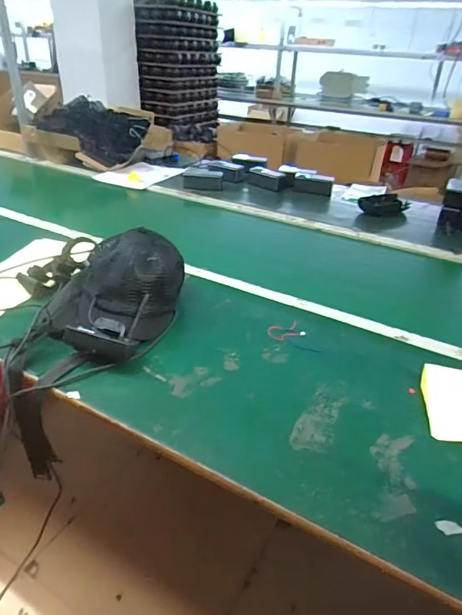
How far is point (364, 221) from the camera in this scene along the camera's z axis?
1349 millimetres

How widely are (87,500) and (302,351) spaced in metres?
0.975

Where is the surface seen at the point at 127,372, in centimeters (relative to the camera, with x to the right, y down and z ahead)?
(-15.5, 9.8, 64.5)

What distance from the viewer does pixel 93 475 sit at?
1344mm

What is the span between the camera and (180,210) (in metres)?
1.580

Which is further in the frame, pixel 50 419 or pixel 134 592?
pixel 50 419

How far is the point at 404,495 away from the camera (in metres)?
0.494

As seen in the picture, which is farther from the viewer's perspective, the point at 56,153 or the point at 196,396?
the point at 56,153

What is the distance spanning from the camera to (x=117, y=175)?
1.528 m

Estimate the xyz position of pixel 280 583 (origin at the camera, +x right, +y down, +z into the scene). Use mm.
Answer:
(130, 725, 1129)

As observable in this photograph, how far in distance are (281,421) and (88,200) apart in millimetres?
1469

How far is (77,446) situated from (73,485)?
4.47 inches

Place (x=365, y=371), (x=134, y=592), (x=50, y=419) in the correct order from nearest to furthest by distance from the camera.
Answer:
1. (x=365, y=371)
2. (x=134, y=592)
3. (x=50, y=419)

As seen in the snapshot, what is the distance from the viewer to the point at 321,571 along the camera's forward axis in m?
1.110

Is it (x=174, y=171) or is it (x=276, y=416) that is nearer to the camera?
(x=276, y=416)

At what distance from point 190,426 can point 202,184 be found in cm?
108.1

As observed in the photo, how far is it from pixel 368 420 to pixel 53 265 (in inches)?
24.81

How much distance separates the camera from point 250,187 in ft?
5.119

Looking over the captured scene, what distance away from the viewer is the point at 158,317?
0.756 meters

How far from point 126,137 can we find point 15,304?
3.672 ft

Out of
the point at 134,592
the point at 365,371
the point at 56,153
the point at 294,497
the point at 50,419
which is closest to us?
the point at 294,497

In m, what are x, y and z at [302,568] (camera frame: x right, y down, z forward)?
(0.187, 0.685, 1.130)

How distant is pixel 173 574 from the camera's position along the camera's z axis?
1.161m
